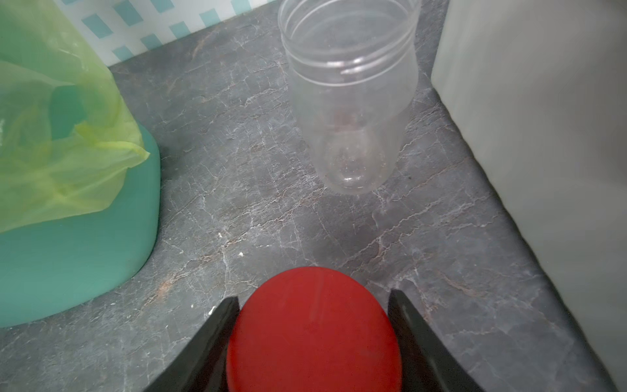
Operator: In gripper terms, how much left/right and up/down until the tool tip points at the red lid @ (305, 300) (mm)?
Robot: 2 millimeters left, then 14 millimeters up
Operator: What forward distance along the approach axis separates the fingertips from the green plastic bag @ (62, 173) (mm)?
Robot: 61 millimeters
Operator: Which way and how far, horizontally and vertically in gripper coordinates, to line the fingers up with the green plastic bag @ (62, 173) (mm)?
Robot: 153 millimeters left, then 36 millimeters up
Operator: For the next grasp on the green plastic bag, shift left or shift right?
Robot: left
